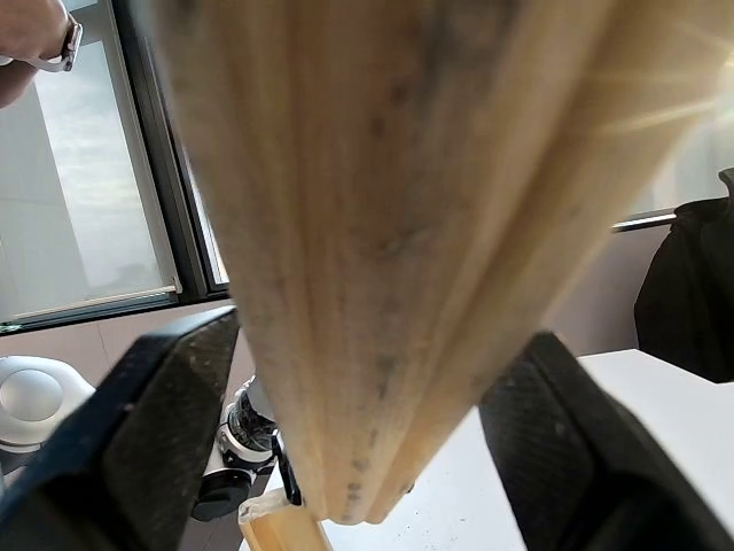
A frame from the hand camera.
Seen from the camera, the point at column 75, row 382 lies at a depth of 272 millimeters.
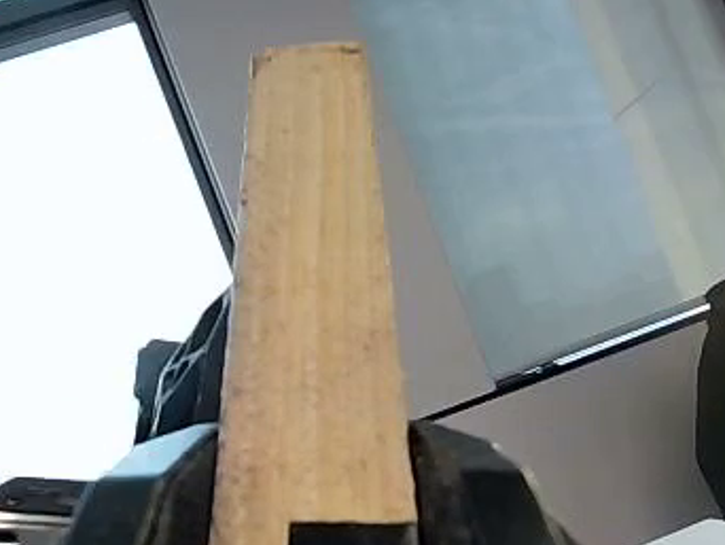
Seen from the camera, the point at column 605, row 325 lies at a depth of 1709 millimeters.
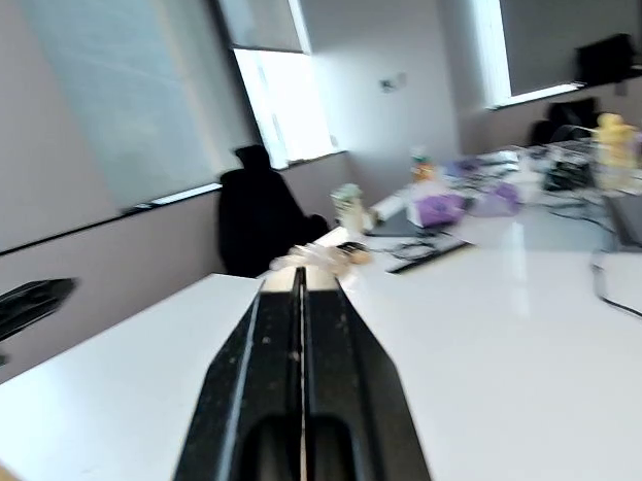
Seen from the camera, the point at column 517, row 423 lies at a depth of 296 millimeters.
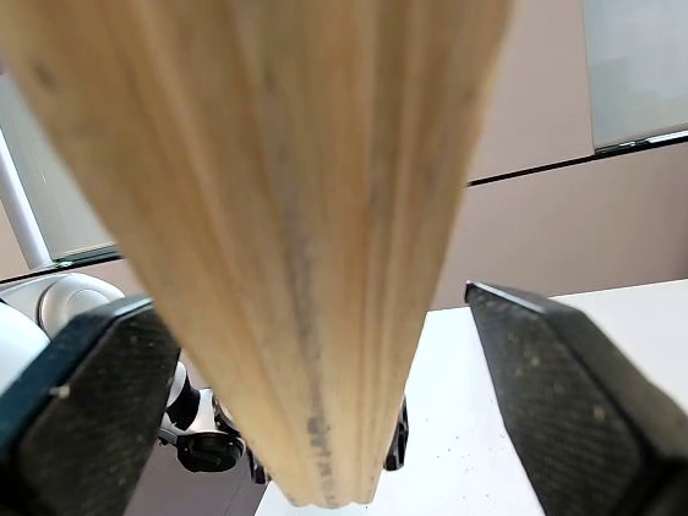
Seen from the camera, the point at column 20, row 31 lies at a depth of 44 millimeters.
